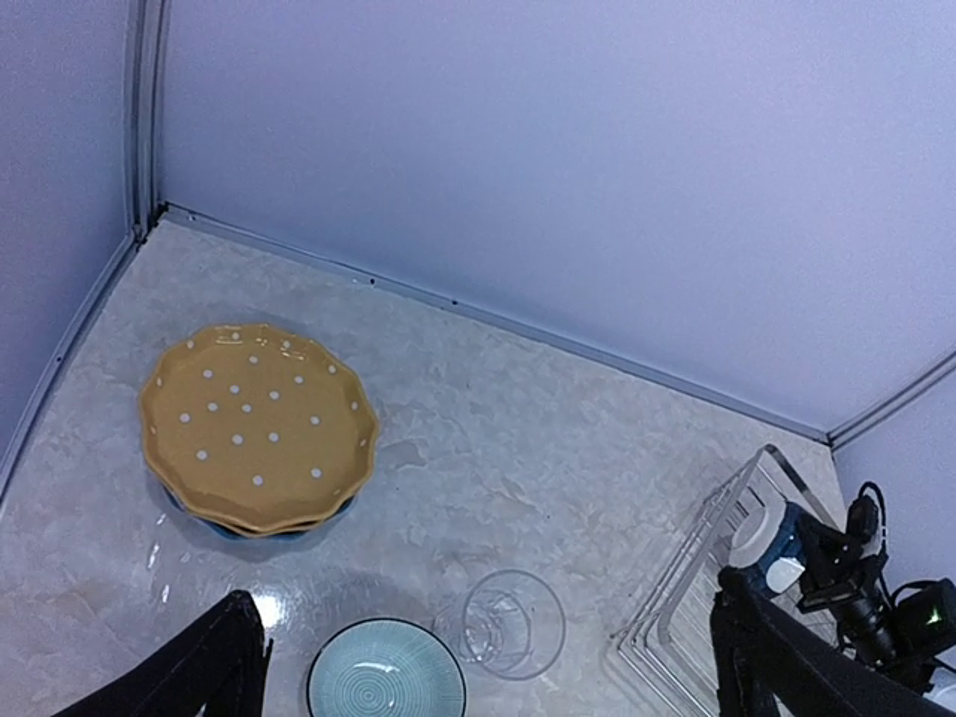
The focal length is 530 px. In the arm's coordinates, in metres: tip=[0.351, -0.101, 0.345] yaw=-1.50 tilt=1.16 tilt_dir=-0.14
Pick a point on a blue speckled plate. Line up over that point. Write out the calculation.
Blue speckled plate: at (383, 665)
Spot straight below the gripper: (309, 674)
Error right in the picture ~ 0.056 m
Error up in the picture ~ 0.013 m
Picture right, in the arm's axes = (cos(yaw), sin(yaw)) = (cos(-1.50), sin(-1.50)) = (0.071, -0.997)
Picture up, in the arm's axes = (-sin(yaw), cos(yaw)) = (0.997, 0.071)
Move = error right * picture right + error up * picture up = 0.056 * (0.071, -0.997) + 0.013 * (0.997, 0.071) = (0.017, -0.055) m
Target = tip + move = (0.351, -0.101) + (0.017, -0.055) = (0.368, -0.156) m
Length of the move = sqrt(0.017**2 + (-0.055)**2) = 0.058 m
Already lined up (within 0.02 m)? 0.058 >= 0.02, so no
